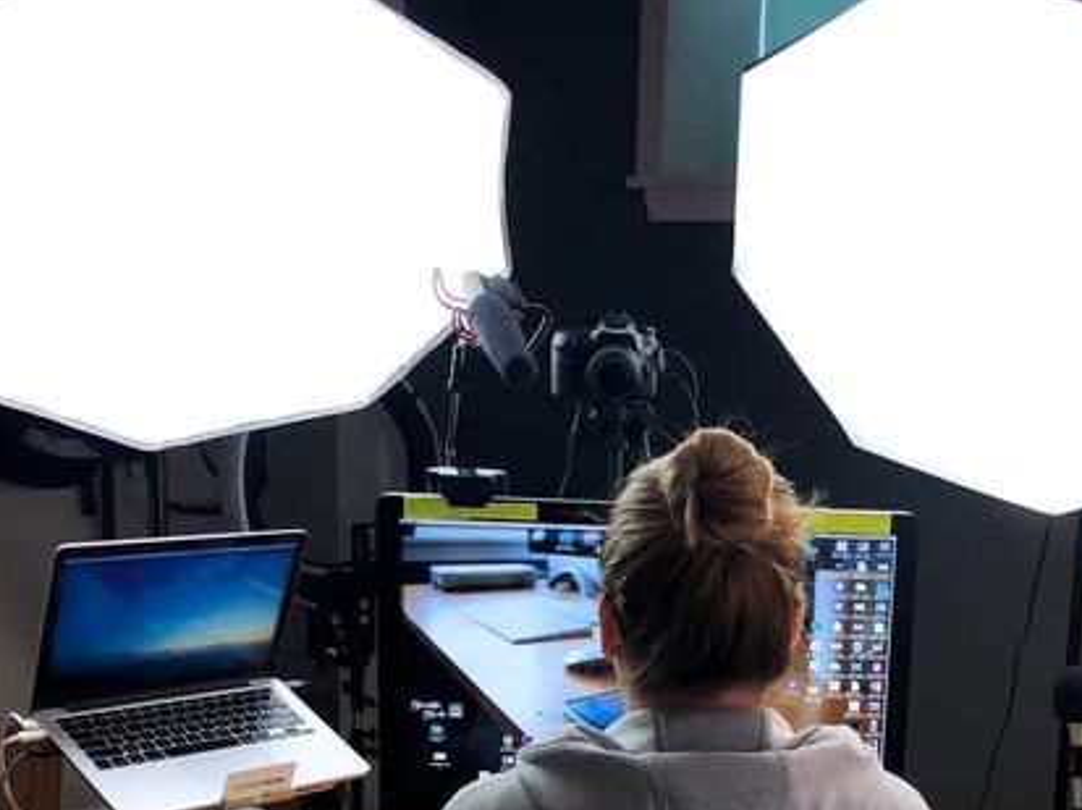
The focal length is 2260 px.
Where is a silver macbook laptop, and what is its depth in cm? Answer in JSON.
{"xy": [179, 675], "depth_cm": 260.4}
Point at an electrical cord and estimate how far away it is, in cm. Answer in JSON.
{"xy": [1009, 688], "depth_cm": 322.0}
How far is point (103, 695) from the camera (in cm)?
255.8
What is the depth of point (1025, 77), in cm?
245.3
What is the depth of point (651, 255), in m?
3.382
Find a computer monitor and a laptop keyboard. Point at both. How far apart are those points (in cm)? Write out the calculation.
Computer monitor: pixel (541, 619), depth ≈ 268.2 cm
Laptop keyboard: pixel (182, 727), depth ≈ 259.4 cm
Difference across the image ≈ 42.2 cm
Depth difference = 268.2 − 259.4 = 8.8 cm
Total distance = √(difference across the image² + depth difference²) = √(42.2² + 8.8²) = 43.1 cm
